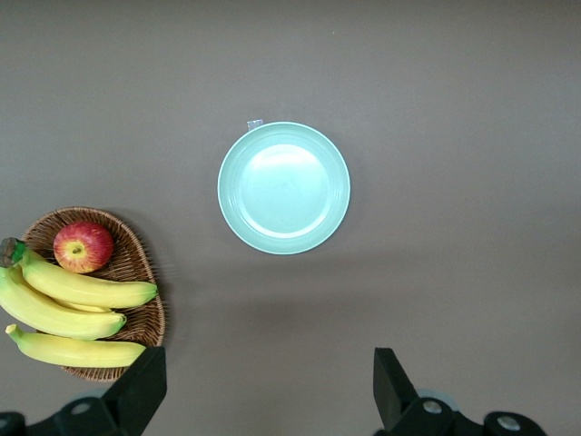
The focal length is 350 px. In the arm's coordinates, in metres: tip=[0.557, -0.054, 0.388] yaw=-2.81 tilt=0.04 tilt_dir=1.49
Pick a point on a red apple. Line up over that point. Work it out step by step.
Red apple: at (83, 242)
Going straight down, the gripper lands at: (291, 230)
Offset right in the image ≈ -0.295 m
Offset up in the image ≈ -0.004 m
Image right, in the arm's axes = (cos(yaw), sin(yaw)) = (cos(-2.81), sin(-2.81)) = (-0.946, -0.326)
Image up, in the arm's axes = (-sin(yaw), cos(yaw)) = (0.326, -0.946)
Move = offset right × image right + offset up × image up = -0.295 × (-0.946, -0.326) + (-0.004) × (0.326, -0.946) = (0.278, 0.100) m
Target = tip + move = (0.557, -0.054) + (0.278, 0.100) = (0.835, 0.046) m
Distance to move = √(0.278² + 0.100²) = 0.295 m
Lined up before the move (within 0.02 m)? 0.295 ≥ 0.02, so no
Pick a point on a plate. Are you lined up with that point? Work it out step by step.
Plate: at (283, 179)
Going straight down, the gripper lands at: (291, 230)
Offset right in the image ≈ -0.010 m
Offset up in the image ≈ 0.079 m
Image right, in the arm's axes = (cos(yaw), sin(yaw)) = (cos(-2.81), sin(-2.81)) = (-0.946, -0.326)
Image up, in the arm's axes = (-sin(yaw), cos(yaw)) = (0.326, -0.946)
Move = offset right × image right + offset up × image up = -0.010 × (-0.946, -0.326) + 0.079 × (0.326, -0.946) = (0.035, -0.071) m
Target = tip + move = (0.557, -0.054) + (0.035, -0.071) = (0.592, -0.125) m
Distance to move = √(0.035² + (-0.071)²) = 0.079 m
Lined up (within 0.02 m)? 0.079 ≥ 0.02, so no
